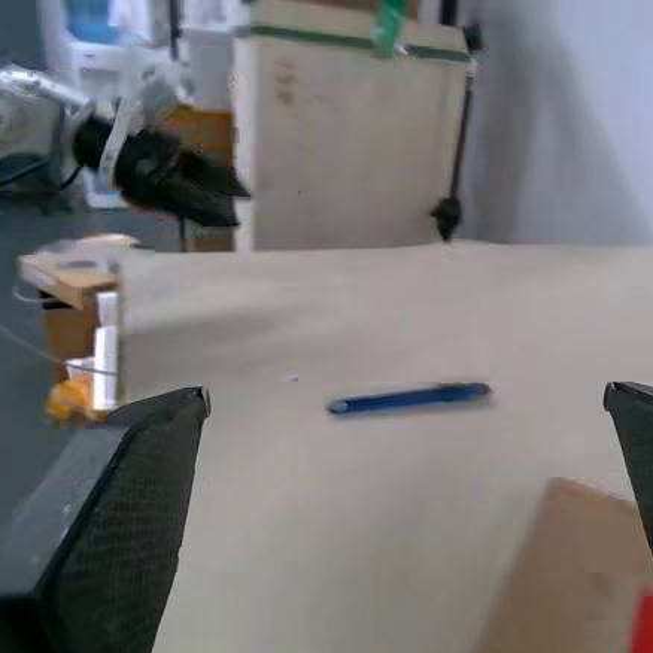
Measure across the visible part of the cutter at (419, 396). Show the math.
True size ≈ 12.2 cm
Edges: (326, 406), (490, 389)
Apparent size = √((490 − 326)² + (406 − 389)²) = 165 px
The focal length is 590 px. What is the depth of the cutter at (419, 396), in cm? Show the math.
Distance from the camera = focal length × true size ÷ apparent size = 590 × 12.2 ÷ 165 = 43.6 cm
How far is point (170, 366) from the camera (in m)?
0.426
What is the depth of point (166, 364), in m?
0.427
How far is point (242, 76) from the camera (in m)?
0.993
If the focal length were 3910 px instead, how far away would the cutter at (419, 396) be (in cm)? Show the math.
Distance from the camera = focal length × true size ÷ apparent size = 3910 × 12.2 ÷ 165 = 289.1 cm
